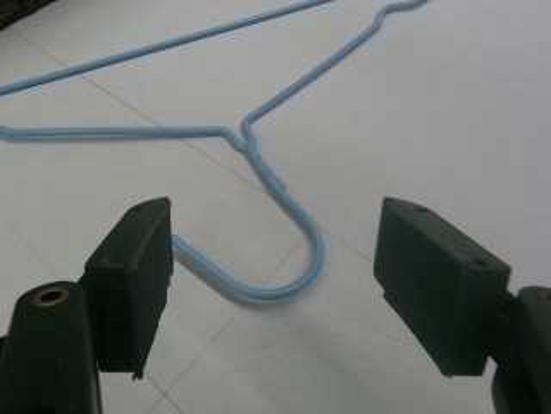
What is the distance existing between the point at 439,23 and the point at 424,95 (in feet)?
0.258

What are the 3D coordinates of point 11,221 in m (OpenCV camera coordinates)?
(-0.130, 0.007, 0.171)

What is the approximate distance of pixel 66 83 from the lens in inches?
9.08

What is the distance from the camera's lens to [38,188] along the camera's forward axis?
0.599ft

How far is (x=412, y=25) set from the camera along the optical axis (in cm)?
26.3

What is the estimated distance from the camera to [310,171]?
189mm

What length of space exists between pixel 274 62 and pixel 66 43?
152mm

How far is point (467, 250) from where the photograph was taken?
76 mm

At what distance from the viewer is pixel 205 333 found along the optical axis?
0.469ft

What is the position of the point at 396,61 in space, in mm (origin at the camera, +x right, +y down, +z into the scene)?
(75, -91, 240)

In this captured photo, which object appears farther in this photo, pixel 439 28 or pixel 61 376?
pixel 439 28

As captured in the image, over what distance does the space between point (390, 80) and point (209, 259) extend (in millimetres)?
154

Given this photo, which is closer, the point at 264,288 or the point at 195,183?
the point at 264,288

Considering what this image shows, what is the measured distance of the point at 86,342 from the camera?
52mm

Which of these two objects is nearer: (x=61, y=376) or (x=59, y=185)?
(x=61, y=376)

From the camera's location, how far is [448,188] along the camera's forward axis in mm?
184

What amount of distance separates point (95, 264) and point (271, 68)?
0.200 metres

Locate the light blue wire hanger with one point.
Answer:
[136,130]
